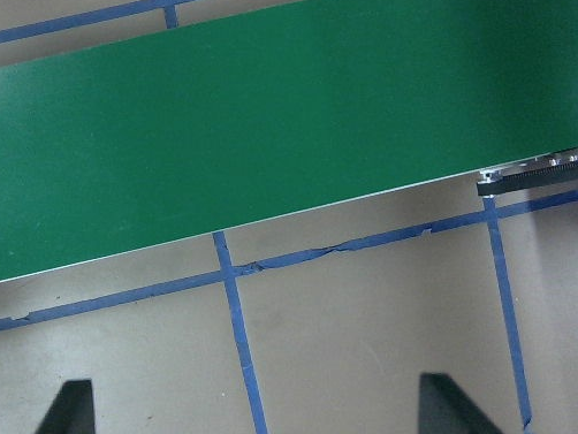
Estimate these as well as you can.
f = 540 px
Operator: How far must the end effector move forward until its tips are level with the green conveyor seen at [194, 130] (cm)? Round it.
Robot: 24
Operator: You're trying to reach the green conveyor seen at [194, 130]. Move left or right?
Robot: left
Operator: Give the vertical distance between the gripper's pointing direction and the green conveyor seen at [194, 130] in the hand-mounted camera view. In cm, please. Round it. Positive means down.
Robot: -8
